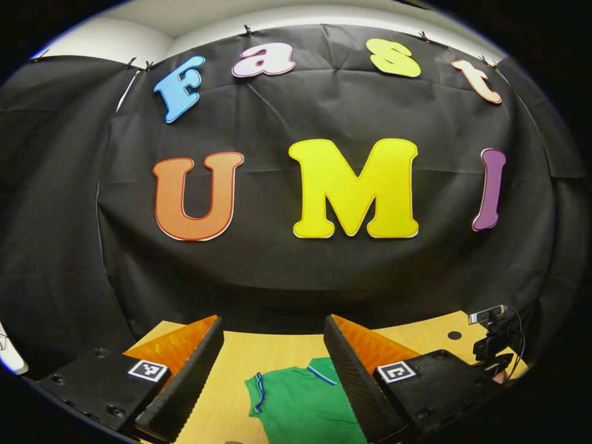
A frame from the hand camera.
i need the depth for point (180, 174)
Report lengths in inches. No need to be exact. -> around 20 in
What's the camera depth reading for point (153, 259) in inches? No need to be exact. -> around 20 in
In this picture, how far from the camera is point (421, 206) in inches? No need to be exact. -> around 19 in
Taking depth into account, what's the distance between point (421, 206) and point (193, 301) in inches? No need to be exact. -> around 30 in
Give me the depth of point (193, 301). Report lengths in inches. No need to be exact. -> around 21 in
